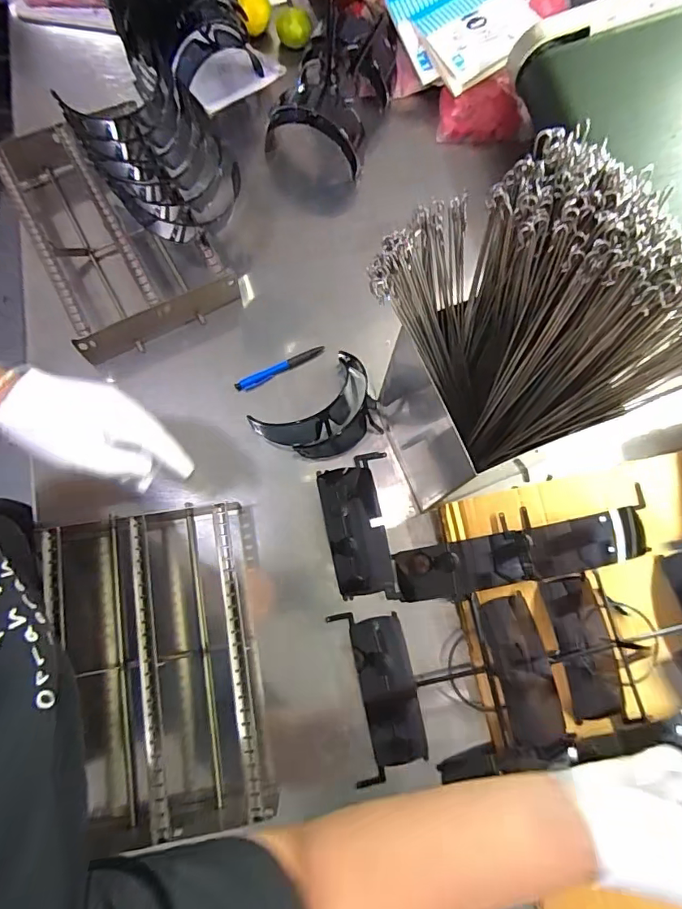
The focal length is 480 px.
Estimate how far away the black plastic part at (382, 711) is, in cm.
60.4
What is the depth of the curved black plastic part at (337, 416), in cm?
59.7
